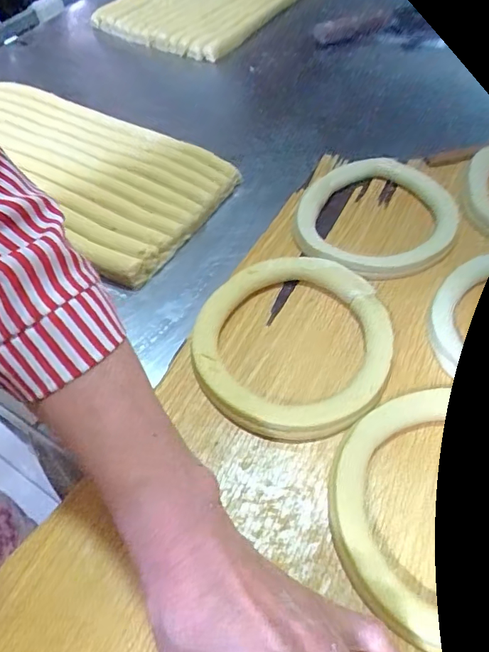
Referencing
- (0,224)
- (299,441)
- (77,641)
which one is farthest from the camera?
(299,441)

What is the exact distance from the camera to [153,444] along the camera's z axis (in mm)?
230

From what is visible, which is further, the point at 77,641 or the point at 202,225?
the point at 202,225

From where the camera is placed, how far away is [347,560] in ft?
0.930

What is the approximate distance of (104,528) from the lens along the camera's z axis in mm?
304

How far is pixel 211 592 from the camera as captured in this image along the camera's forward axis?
0.687 ft

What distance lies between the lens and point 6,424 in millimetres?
473

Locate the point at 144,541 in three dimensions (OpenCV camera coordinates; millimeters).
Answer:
(-45, 97, 215)

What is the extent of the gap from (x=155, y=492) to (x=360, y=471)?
151 millimetres

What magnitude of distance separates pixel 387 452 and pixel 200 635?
0.171 m

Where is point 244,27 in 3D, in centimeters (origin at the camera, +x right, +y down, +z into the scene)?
(0.1, -44.9, 72.2)

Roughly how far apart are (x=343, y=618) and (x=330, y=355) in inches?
7.30

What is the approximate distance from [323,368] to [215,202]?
208 mm

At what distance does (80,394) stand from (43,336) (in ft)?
0.102

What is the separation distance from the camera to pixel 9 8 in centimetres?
221.9

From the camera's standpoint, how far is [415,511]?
306mm

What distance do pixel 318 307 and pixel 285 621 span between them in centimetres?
24.7

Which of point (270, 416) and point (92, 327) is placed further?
point (270, 416)

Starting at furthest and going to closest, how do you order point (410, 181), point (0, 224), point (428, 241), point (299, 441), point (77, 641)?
point (410, 181), point (428, 241), point (299, 441), point (77, 641), point (0, 224)

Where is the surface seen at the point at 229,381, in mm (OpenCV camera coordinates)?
(-11, 40, 352)

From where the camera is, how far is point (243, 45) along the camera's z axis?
709 mm

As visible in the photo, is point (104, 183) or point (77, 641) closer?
point (77, 641)

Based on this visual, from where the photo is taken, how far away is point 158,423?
23.6cm
